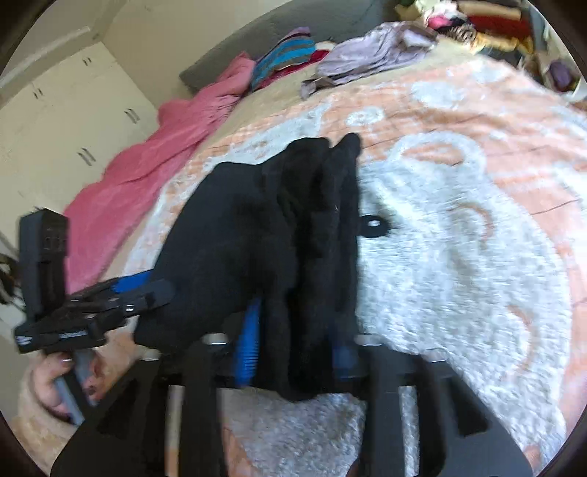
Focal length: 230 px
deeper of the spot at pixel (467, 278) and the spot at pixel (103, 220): spot at pixel (103, 220)
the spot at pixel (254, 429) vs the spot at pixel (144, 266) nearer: spot at pixel (254, 429)
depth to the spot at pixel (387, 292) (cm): 13.6
